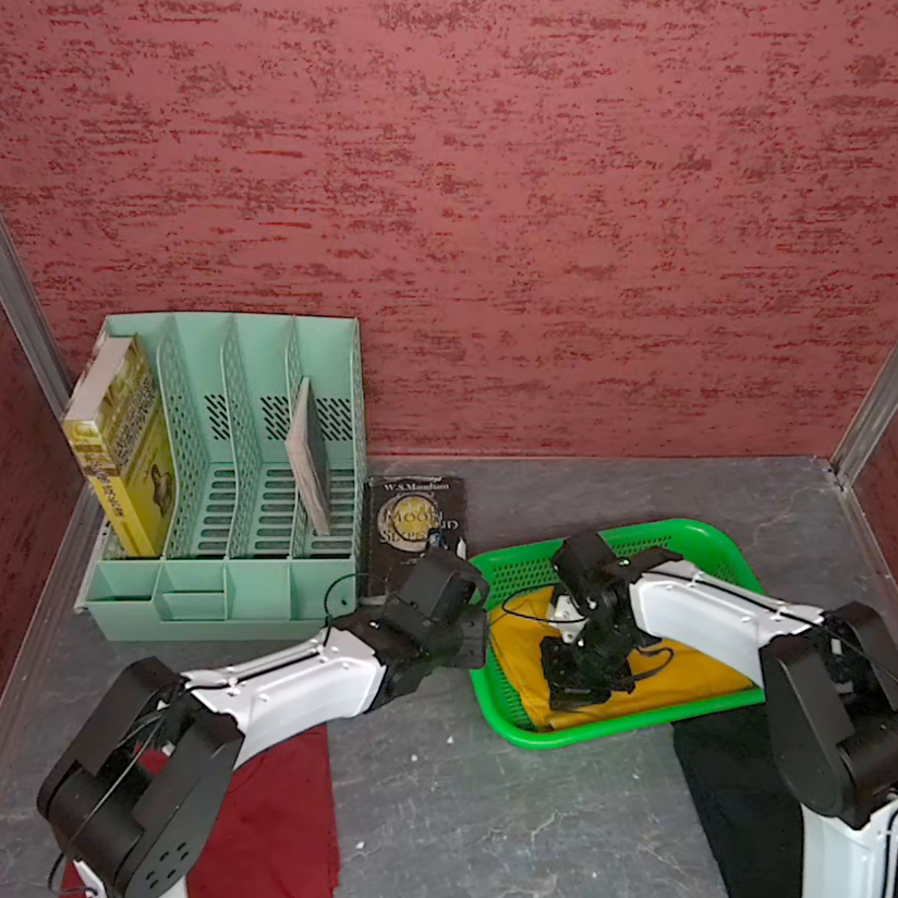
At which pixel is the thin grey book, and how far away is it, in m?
(305, 441), 0.999 m
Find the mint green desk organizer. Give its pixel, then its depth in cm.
(243, 561), 100.4 cm
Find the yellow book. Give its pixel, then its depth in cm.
(117, 435), 94.9 cm
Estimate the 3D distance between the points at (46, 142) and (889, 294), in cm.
105.9
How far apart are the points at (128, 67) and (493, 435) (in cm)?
67.2
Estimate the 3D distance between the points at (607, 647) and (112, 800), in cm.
50.9
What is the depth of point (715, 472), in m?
1.234
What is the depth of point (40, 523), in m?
1.124
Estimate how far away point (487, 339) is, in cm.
109.3
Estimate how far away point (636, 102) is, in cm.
85.2
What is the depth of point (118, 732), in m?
0.496
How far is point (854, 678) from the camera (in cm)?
59.2
